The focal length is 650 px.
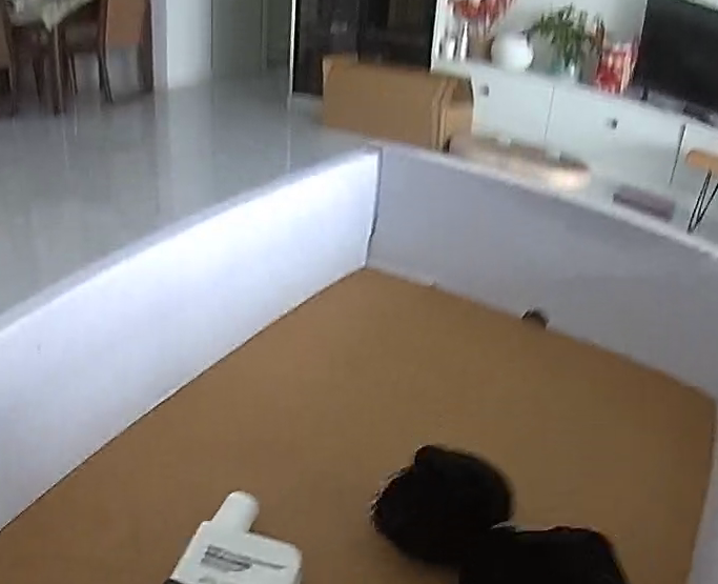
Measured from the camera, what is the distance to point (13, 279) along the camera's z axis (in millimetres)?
1855

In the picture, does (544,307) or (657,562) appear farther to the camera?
(544,307)

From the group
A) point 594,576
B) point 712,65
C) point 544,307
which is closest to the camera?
point 594,576

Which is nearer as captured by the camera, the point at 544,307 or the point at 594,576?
the point at 594,576

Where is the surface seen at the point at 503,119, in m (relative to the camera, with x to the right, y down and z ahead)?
(0.659, -0.848, 2.970)

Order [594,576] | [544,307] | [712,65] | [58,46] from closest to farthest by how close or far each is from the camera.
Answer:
[594,576] < [544,307] < [712,65] < [58,46]

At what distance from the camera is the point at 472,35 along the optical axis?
9.951 feet

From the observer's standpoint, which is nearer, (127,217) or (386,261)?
(386,261)

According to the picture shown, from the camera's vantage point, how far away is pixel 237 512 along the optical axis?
11.12 inches

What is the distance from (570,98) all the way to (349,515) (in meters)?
2.826

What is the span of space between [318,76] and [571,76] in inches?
53.82

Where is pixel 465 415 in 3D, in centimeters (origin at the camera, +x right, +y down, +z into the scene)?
(6.3, 7.2, 37.9)

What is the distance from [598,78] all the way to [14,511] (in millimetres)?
2999

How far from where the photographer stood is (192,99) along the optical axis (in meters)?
3.792

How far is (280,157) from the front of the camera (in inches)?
109.72

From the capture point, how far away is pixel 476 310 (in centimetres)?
49.1

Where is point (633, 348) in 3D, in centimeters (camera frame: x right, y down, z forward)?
(19.7, 3.2, 44.1)

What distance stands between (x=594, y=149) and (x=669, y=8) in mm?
794

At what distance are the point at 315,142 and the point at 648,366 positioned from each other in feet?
8.872

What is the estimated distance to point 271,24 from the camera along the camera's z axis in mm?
4003

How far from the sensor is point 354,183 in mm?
485

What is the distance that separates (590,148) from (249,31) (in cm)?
241.5

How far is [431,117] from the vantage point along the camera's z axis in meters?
2.785
